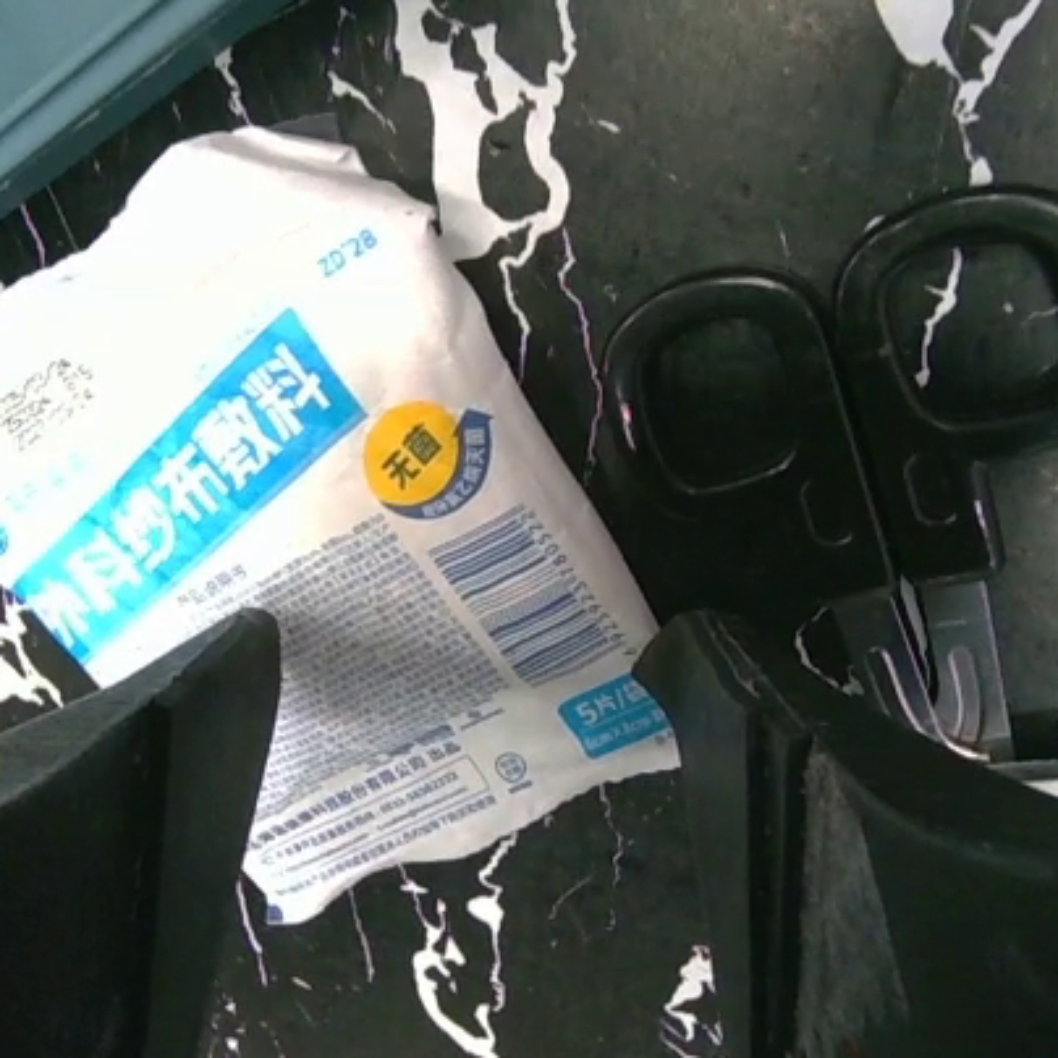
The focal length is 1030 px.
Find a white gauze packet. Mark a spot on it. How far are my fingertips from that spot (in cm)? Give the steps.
Where the fingertips would meet: at (474, 626), depth ≈ 14.9 cm
White gauze packet: at (252, 401), depth ≈ 13.5 cm
Forward = object depth − fingertip depth = 13.5 − 14.9 = -1.4 cm
Right of the fingertips ≈ -2.8 cm
Down from the fingertips ≈ -3.1 cm
Straight-line distance = √(forward² + right² + down²) = √((-1.4)² + (-2.8)² + (-3.1)²) = 4.4 cm
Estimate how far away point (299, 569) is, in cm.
14.4
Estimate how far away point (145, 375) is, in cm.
13.8
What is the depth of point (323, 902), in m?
0.177
